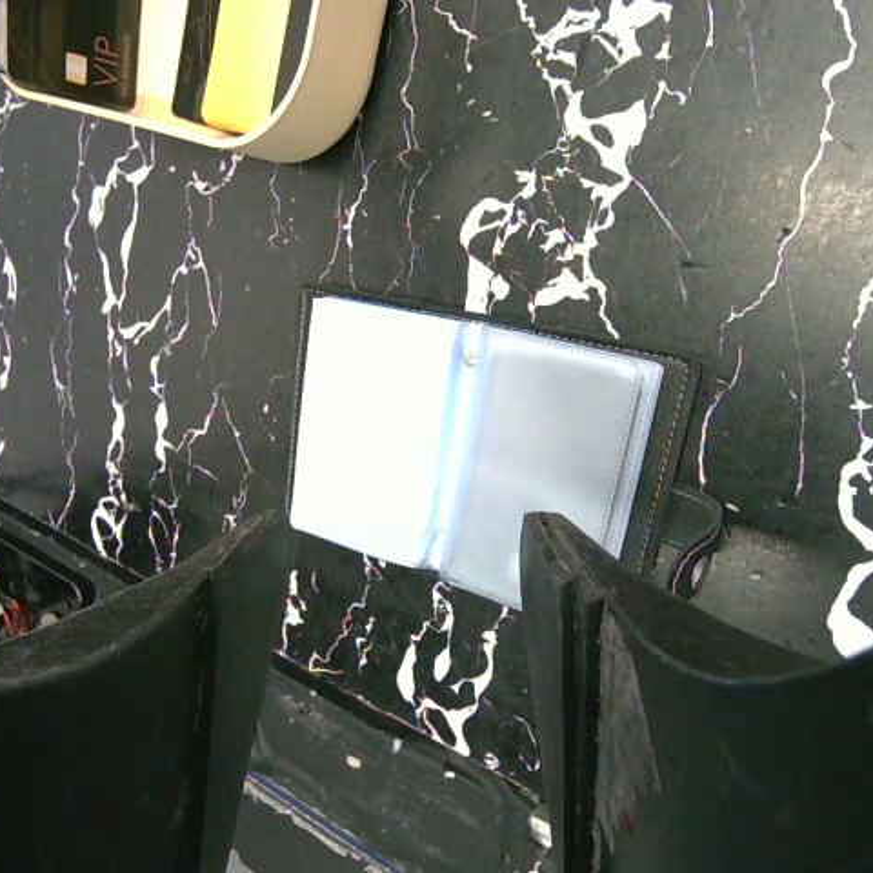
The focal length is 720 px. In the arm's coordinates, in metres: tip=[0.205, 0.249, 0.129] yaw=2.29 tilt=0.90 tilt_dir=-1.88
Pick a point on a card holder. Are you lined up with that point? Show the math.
Card holder: pixel (446, 426)
Where the gripper would land if lowered straight down: (584, 455)
Offset right in the picture ≈ -0.052 m
Offset up in the picture ≈ 0.007 m
Picture right, in the arm's axes = (cos(yaw), sin(yaw)) = (cos(2.29), sin(2.29)) = (-0.659, 0.752)
Picture up, in the arm's axes = (-sin(yaw), cos(yaw)) = (-0.752, -0.659)
Move = offset right * picture right + offset up * picture up = -0.052 * (-0.659, 0.752) + 0.007 * (-0.752, -0.659) = (0.029, -0.044) m
Goal = tip + move = (0.205, 0.249) + (0.029, -0.044) = (0.234, 0.205) m
Distance to move = sqrt(0.029^2 + (-0.044)^2) = 0.053 m
Lined up (within 0.02 m)? 0.053 >= 0.02, so no
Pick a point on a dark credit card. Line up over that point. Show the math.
Dark credit card: pixel (70, 46)
Where the gripper would land if lowered straight down: (584, 455)
Offset right in the picture ≈ -0.222 m
Offset up in the picture ≈ 0.162 m
Picture right, in the arm's axes = (cos(yaw), sin(yaw)) = (cos(2.29), sin(2.29)) = (-0.659, 0.752)
Picture up, in the arm's axes = (-sin(yaw), cos(yaw)) = (-0.752, -0.659)
Move = offset right * picture right + offset up * picture up = -0.222 * (-0.659, 0.752) + 0.162 * (-0.752, -0.659) = (0.024, -0.274) m
Goal = tip + move = (0.205, 0.249) + (0.024, -0.274) = (0.229, -0.025) m
Distance to move = sqrt(0.024^2 + (-0.274)^2) = 0.275 m
Lined up before the move (within 0.02 m)? 0.275 >= 0.02, so no
